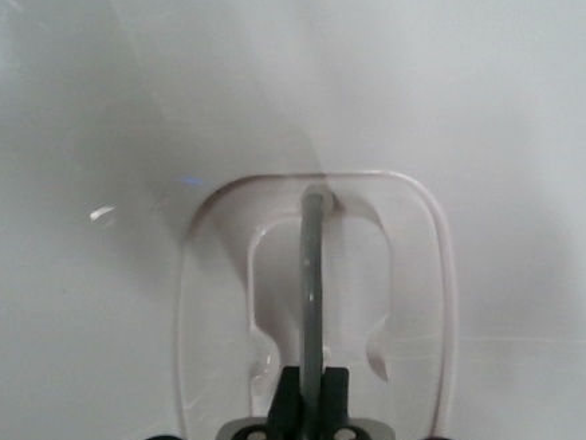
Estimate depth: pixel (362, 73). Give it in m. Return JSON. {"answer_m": 0.164}
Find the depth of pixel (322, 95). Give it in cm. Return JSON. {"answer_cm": 16.5}
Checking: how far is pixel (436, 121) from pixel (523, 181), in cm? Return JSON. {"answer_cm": 3.8}
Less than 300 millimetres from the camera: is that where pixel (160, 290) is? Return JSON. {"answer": true}
